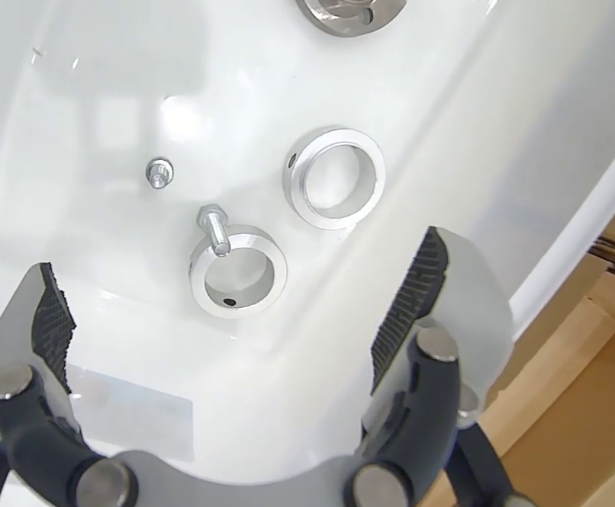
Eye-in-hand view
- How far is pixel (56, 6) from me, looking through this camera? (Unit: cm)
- 12.1 centimeters, roughly.
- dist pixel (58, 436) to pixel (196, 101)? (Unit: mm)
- Just about 136 millimeters.
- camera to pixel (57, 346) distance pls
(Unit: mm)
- 92 millimeters from the camera.
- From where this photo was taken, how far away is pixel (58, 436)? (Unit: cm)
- About 6.2 centimeters.
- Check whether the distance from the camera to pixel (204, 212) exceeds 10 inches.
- no
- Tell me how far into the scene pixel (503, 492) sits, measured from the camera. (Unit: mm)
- About 76 millimeters from the camera.
